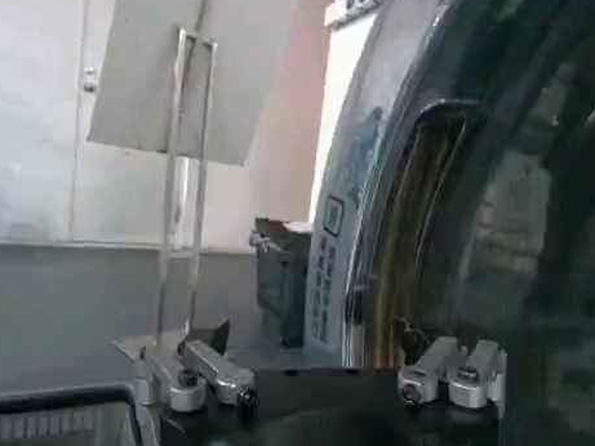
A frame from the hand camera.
Which is at less depth: pixel 293,276 or pixel 127,75? Tell me briefly. -> Pixel 127,75, I think.
Need depth of the stand at 189,75 from the camera. I need it in metres. Tell me briefly. -> Maybe 1.36 m.
please estimate depth for pixel 473,383
I need it in metres. Tell me briefly. -> Estimated at 0.14 m.
How far does pixel 159,183 lie from the point of view of this shot? I need it in metres. Answer in a sentence. -> The depth is 3.09 m.
What's the distance from my viewpoint to pixel 25,126? I need it in metres. Answer in a sentence. -> That's 2.73 m.
Give me the range from the camera to pixel 61,402. I need it in metres. Answer in a sentence. -> I'd estimate 0.67 m.
I want to know how far pixel 120,178 is from the camera. I need it in metres. Tell me briefly. -> Maybe 2.98 m.
What is the true 3D distance from the stand at 189,75 to pixel 473,383? I need it in metres. Tell me briefly. -> Straight line: 1.39 m.
